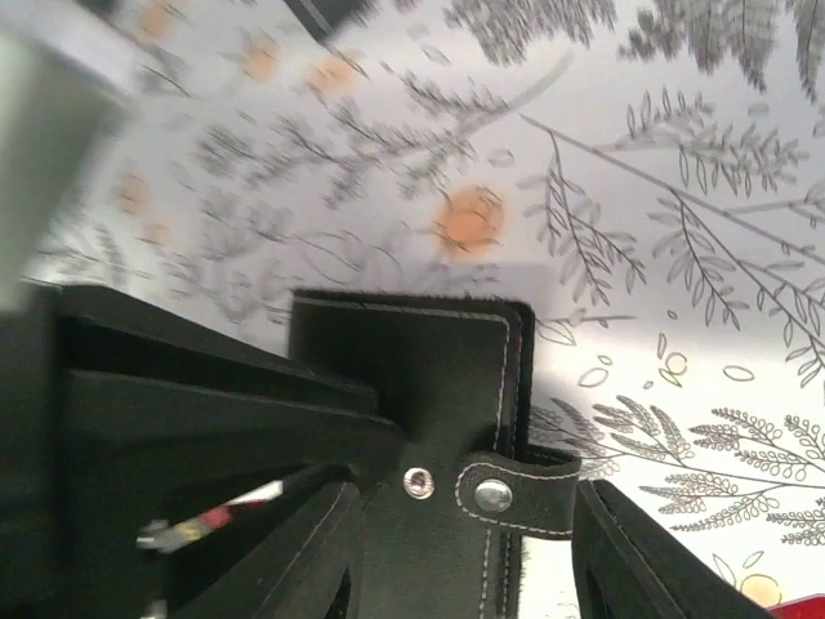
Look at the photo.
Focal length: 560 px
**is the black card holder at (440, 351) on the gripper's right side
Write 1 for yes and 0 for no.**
0

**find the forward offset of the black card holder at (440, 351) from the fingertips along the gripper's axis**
6.5 centimetres

